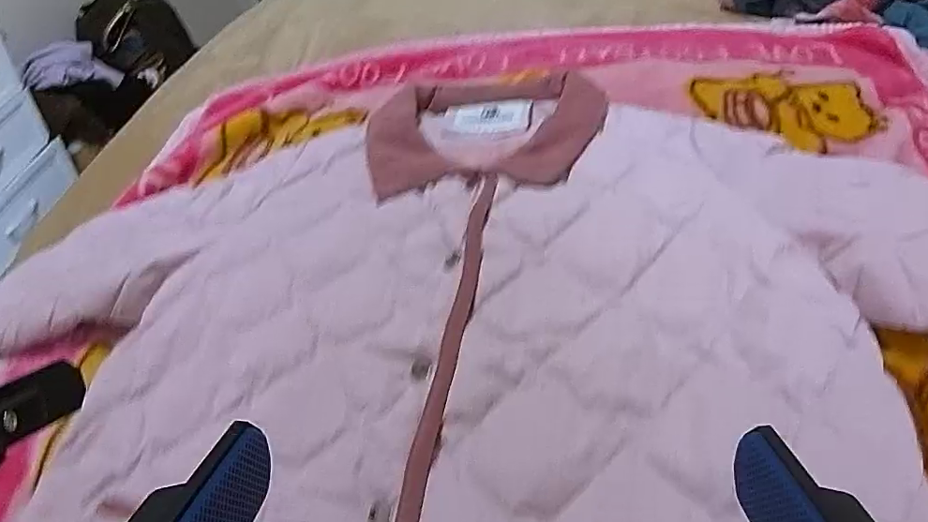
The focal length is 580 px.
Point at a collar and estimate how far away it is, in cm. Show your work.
Location: (400, 156)
Edges: (366, 145), (603, 124)
Span in the image = √((603 − 366)² + (145 − 124)²) = 238 px
Actual span ≈ 22.4 cm
Distance from the camera = focal length × actual span ÷ span in the image = 580 × 22.4 ÷ 238 = 54.6 cm
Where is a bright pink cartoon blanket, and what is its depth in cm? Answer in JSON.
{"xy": [879, 110], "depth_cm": 51.0}
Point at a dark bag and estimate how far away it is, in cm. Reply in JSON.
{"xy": [140, 37], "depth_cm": 175.5}
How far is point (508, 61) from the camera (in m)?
0.711
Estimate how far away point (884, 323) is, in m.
0.307
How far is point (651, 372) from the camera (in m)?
0.311
